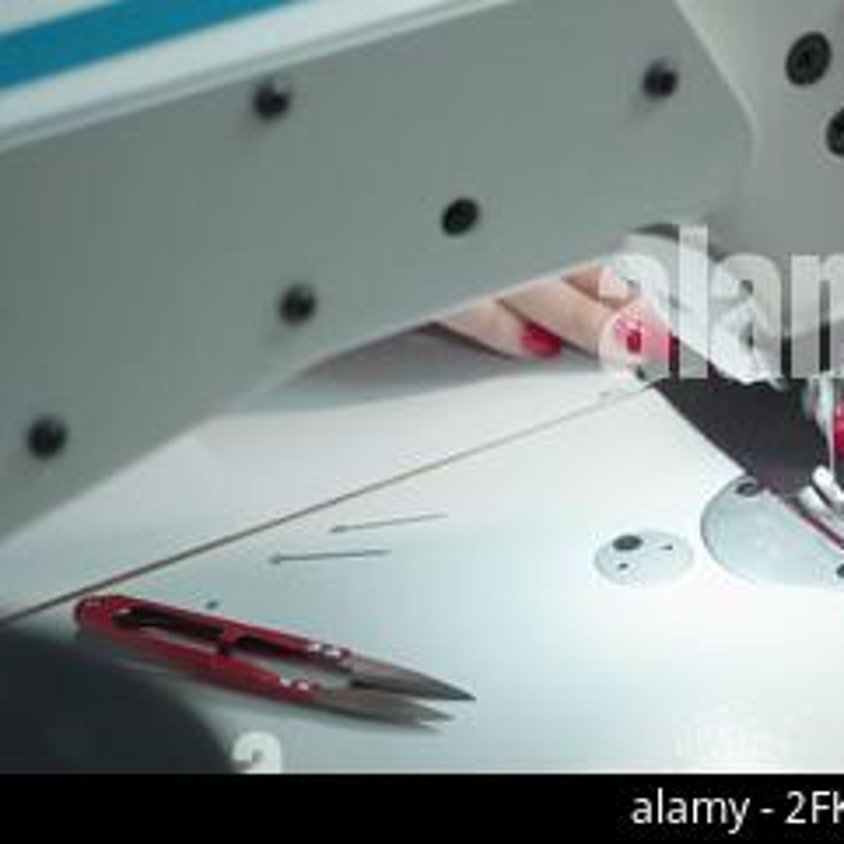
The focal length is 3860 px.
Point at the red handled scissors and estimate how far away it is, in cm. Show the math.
Location: (288, 649)
Edge pixels: (78, 611), (467, 698)
Size in pixels = √((467 - 78)² + (698 - 611)²) = 399 px
Real size ≈ 9.8 cm
Distance from the camera = focal length · real size / size in pixels = 3860 · 9.8 / 399 = 94.8 cm
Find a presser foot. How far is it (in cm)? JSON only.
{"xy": [842, 513], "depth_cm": 99.0}
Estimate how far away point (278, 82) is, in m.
0.78
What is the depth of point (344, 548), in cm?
99.7
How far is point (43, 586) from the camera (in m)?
0.99
